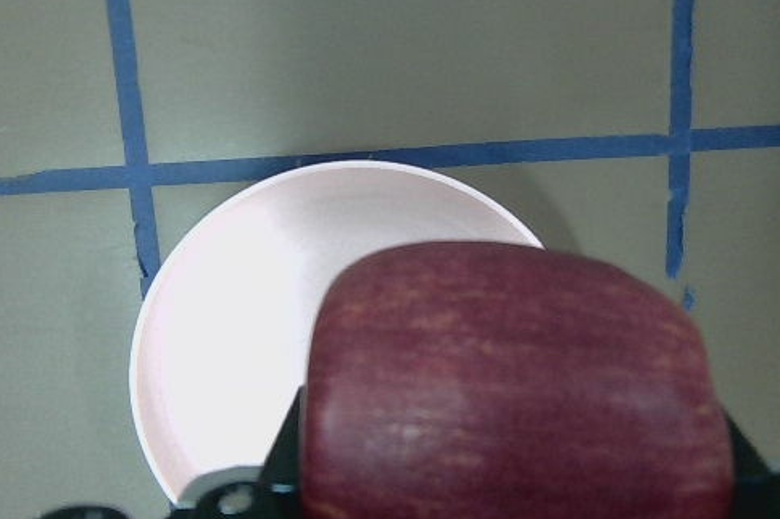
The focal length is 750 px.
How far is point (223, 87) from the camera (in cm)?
32.6
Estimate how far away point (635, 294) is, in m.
0.128
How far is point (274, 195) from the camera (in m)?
0.318
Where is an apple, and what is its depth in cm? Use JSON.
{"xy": [516, 461], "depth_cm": 10.6}
